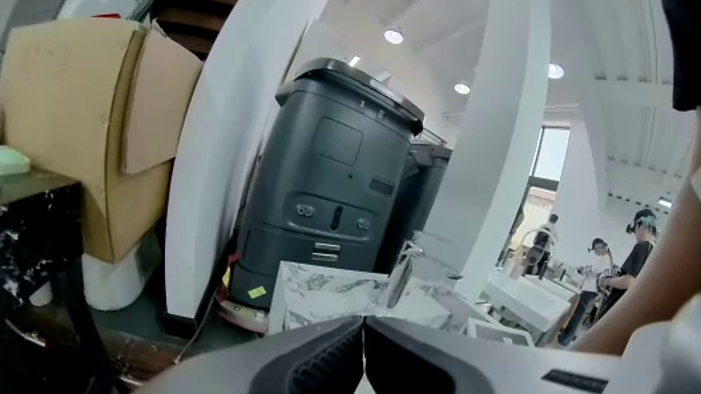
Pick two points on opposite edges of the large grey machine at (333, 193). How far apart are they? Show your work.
Physical size ≈ 53.8 cm
Edges: (253, 174), (392, 208)
Apparent size = √((392 - 253)² + (208 - 174)²) = 143 px
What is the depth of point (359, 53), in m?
4.11
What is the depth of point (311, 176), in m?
0.63
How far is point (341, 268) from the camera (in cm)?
76.8
